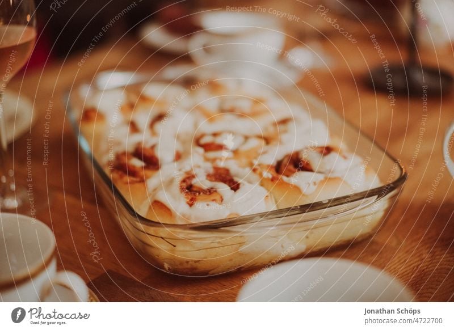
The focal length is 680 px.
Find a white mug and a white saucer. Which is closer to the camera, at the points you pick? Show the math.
White mug: at (236, 40), depth: about 82.1 cm
White saucer: at (323, 283), depth: about 58.7 cm
Comparison: 58.7 < 82.1
Answer: white saucer
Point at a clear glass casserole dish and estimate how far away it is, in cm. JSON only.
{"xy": [256, 227], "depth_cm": 54.8}
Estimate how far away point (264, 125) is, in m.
0.69
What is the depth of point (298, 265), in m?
0.58
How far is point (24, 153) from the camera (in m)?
0.70
